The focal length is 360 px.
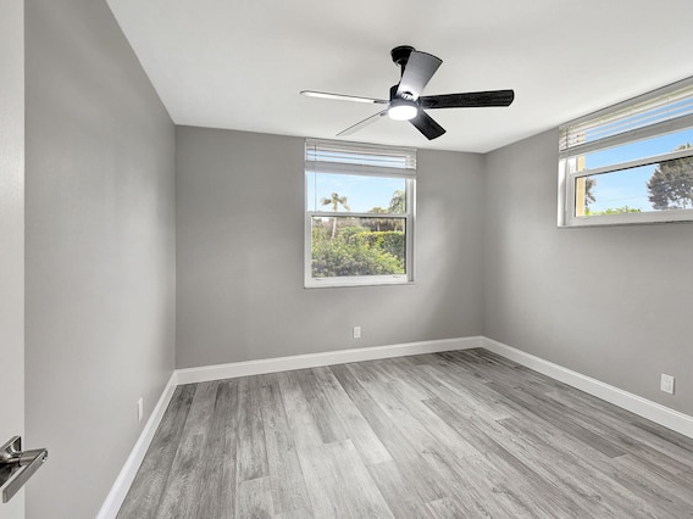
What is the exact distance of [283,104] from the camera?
2880 millimetres

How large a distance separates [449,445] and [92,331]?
7.06 feet

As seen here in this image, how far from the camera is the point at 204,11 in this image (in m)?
1.78

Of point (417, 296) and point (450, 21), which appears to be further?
point (417, 296)

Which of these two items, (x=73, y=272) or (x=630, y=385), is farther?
(x=630, y=385)

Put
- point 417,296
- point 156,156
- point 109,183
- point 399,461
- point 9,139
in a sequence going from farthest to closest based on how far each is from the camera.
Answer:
1. point 417,296
2. point 156,156
3. point 399,461
4. point 109,183
5. point 9,139

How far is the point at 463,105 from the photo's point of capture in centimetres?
202

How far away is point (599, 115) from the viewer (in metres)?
2.90

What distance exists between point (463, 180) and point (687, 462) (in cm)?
323

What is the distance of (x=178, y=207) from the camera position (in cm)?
343

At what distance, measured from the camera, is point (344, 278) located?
4.00 metres

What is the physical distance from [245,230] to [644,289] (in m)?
3.49

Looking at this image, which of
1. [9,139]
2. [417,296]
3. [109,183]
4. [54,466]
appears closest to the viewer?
[9,139]

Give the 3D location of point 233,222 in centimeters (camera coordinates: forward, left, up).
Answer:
(358, 111, 37)

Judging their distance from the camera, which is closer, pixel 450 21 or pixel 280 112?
pixel 450 21

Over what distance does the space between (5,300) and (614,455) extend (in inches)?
118

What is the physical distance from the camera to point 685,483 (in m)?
1.90

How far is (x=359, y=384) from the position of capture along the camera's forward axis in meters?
3.37

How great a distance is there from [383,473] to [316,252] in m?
2.31

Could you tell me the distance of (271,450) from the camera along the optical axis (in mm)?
2354

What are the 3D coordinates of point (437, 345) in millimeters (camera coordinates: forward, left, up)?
(4271, -1110, -1043)

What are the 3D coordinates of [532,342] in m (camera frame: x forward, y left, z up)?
(3.69, -1.98, -0.89)

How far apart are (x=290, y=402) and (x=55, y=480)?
189 centimetres
